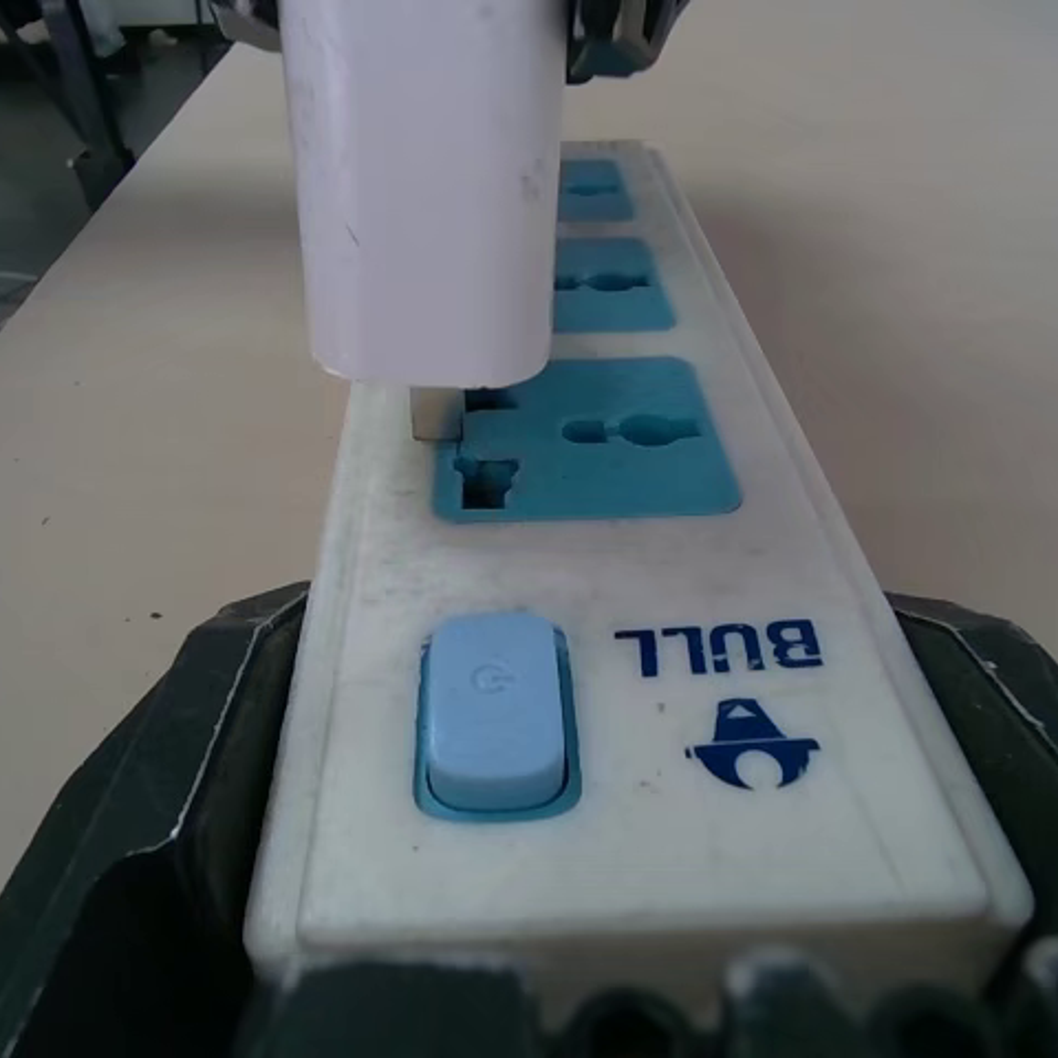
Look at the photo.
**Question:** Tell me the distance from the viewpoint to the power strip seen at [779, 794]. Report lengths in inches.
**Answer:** 2.6 inches

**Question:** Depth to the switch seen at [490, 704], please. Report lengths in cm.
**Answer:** 6.9 centimeters

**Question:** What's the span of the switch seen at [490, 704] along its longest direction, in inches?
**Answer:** 0.7 inches

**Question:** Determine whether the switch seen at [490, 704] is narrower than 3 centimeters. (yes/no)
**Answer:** Yes

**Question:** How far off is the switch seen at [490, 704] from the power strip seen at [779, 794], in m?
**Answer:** 0.023 meters

